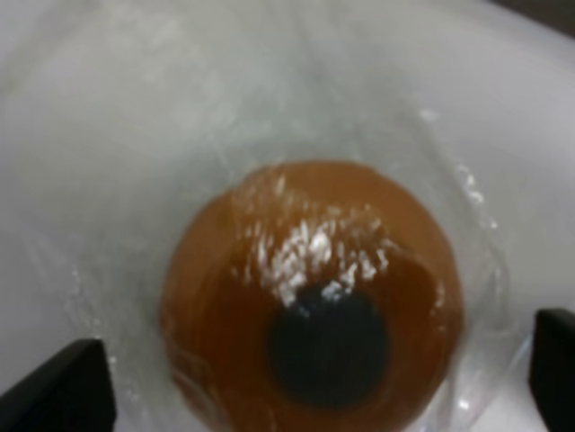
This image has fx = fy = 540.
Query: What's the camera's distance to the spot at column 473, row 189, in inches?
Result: 6.2 inches.
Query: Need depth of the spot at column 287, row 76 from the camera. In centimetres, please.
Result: 14.9 centimetres.
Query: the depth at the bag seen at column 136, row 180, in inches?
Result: 5.5 inches.
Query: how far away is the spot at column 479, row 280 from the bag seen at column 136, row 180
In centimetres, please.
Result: 10.0 centimetres.
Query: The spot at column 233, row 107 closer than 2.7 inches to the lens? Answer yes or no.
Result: No.
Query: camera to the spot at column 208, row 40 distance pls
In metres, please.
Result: 0.145 metres.
